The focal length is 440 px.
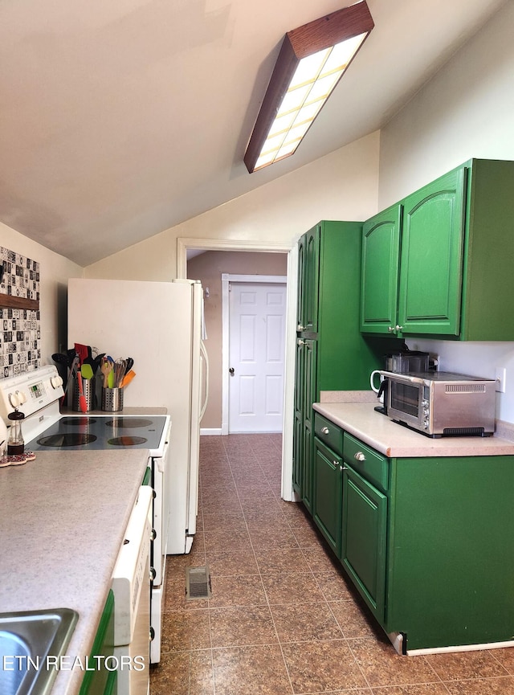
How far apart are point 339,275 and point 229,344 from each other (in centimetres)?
277

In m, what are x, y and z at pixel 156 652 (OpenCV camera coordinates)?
(-0.40, 1.22, 1.77)

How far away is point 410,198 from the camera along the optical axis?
2270 millimetres

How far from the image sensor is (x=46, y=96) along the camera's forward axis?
109 cm

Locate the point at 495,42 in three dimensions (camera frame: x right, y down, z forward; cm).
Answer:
(113, -144, 210)

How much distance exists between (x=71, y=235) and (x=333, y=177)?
1990 mm

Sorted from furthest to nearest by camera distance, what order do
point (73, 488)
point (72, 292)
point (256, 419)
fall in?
point (256, 419)
point (72, 292)
point (73, 488)

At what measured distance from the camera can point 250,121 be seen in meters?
1.84

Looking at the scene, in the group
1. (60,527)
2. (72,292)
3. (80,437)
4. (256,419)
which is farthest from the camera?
(256,419)

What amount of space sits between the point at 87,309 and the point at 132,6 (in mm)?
1855

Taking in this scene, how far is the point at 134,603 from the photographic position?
1.02 meters

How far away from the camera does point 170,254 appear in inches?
129

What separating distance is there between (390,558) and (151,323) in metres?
1.75

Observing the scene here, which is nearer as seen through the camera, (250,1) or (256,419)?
(250,1)

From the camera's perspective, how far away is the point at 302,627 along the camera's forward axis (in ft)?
6.73

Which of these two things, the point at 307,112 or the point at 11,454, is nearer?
the point at 11,454

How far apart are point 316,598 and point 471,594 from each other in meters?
0.76

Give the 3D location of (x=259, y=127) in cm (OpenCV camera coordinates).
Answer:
(1, -90, 181)

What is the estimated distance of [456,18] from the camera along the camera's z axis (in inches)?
78.3

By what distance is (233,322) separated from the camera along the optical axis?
553 centimetres

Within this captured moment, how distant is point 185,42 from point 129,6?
247 millimetres

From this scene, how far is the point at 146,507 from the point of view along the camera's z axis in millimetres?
1314

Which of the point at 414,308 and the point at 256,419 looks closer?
the point at 414,308
